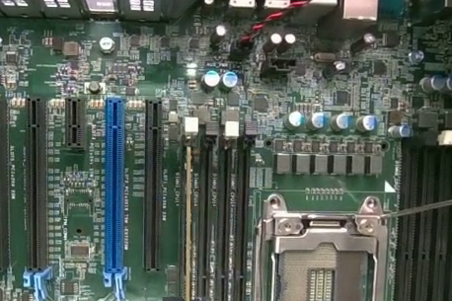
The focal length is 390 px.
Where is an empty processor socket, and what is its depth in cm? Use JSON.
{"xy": [320, 279], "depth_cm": 21.9}
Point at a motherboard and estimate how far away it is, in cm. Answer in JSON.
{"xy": [84, 196], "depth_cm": 21.0}
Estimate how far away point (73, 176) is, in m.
0.209
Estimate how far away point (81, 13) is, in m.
0.198
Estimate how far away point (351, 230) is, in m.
0.217
